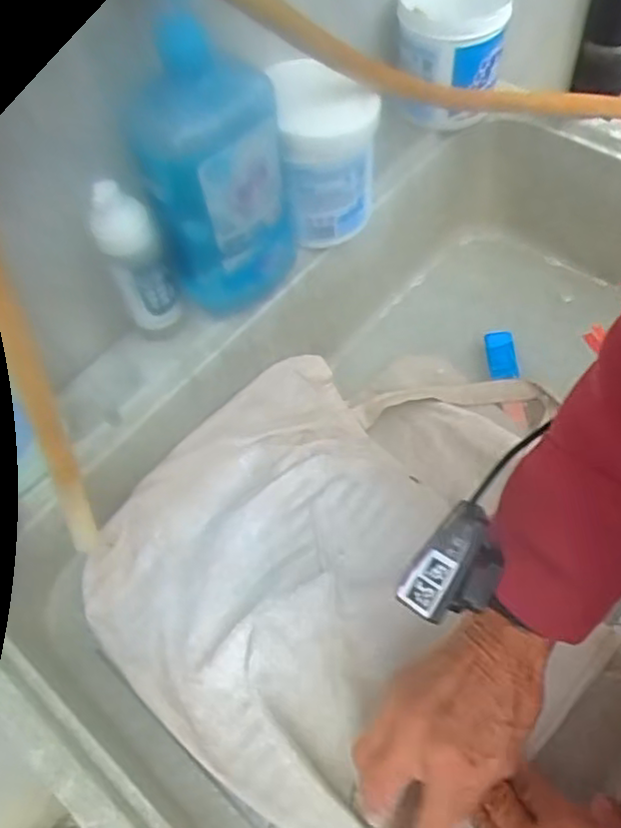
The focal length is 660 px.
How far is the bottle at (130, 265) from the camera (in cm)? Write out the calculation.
Opposite edges: (99, 180), (171, 327)
True size: about 13.3 cm
Apparent size = sqrt((171 - 99)^2 + (327 - 180)^2) = 164 px
Distance = focal length * true size / apparent size = 660 * 13.3 / 164 = 53.5 cm
